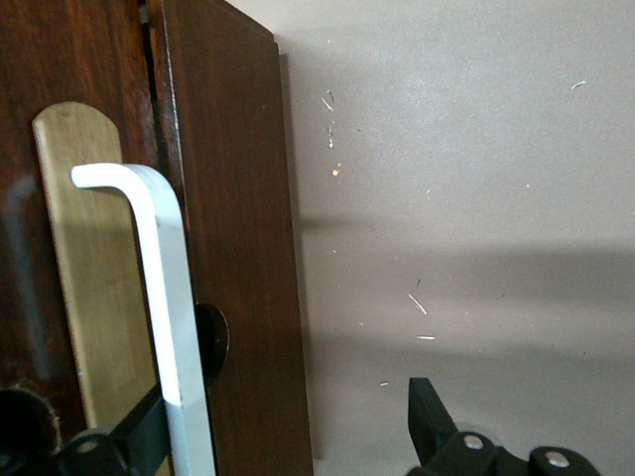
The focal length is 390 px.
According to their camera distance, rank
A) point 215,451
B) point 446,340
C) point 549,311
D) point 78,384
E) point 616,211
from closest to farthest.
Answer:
point 78,384 < point 215,451 < point 616,211 < point 549,311 < point 446,340

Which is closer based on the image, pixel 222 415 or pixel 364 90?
pixel 222 415

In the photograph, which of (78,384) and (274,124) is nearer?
(78,384)

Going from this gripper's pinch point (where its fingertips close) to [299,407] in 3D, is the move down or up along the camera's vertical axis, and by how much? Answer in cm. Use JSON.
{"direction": "down", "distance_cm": 5.1}

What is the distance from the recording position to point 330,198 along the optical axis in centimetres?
25.6

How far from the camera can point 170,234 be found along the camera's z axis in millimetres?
123

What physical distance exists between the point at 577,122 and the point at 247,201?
0.586ft

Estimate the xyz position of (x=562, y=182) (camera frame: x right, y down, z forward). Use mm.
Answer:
(130, -32, 206)

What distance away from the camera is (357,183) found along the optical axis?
0.813 feet

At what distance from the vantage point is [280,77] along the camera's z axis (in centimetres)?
24.6

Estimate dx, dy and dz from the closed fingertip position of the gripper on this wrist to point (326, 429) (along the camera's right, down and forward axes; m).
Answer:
(0.015, 0.079, 0.125)

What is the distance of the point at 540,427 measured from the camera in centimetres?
23.2

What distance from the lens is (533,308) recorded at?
0.222 meters

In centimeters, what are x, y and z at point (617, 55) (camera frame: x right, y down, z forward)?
(14.6, -9.2, 18.8)

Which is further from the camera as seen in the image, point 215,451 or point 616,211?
point 616,211

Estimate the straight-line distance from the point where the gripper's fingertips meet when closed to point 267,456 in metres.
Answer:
0.087

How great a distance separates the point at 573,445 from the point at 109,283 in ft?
0.871

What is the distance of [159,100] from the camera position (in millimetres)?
160

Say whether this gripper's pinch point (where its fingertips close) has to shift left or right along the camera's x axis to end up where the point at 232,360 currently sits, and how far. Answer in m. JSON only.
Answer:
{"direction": "left", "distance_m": 0.034}

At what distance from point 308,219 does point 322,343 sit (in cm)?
9.0

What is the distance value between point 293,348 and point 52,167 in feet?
0.595

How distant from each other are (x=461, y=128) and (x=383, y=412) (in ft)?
0.639

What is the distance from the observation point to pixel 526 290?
22.2 centimetres

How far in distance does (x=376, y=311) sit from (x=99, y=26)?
20.9cm

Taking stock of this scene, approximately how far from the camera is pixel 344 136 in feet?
0.806

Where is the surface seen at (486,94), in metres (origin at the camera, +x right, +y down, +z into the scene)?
(0.092, -0.082, 0.212)

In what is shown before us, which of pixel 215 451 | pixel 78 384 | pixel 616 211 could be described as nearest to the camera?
pixel 78 384
